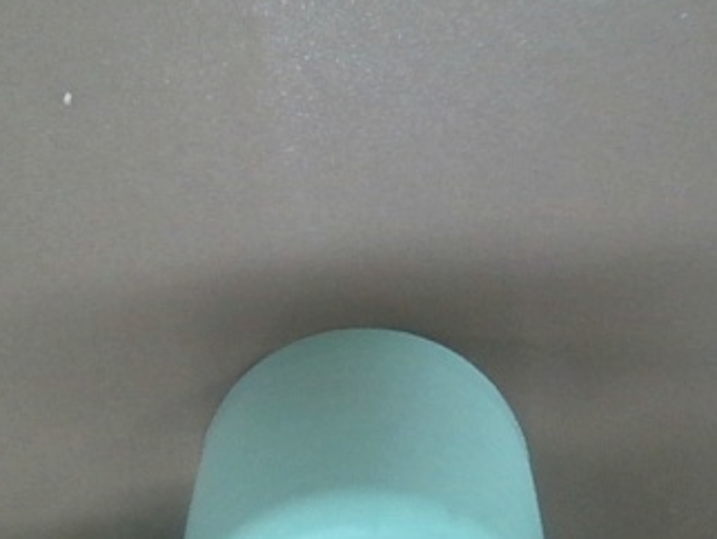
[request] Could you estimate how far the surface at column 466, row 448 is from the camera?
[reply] Its depth is about 14.6 cm.
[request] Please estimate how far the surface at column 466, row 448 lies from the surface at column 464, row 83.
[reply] approx 8.1 cm
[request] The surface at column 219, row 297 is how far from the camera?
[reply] Looks like 19.3 cm.
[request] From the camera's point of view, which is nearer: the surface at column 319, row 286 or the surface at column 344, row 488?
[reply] The surface at column 344, row 488.
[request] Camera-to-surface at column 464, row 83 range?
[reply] Roughly 18.6 cm.
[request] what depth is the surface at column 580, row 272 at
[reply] Close to 18.9 cm.
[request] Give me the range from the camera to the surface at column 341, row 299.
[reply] Roughly 19.2 cm.
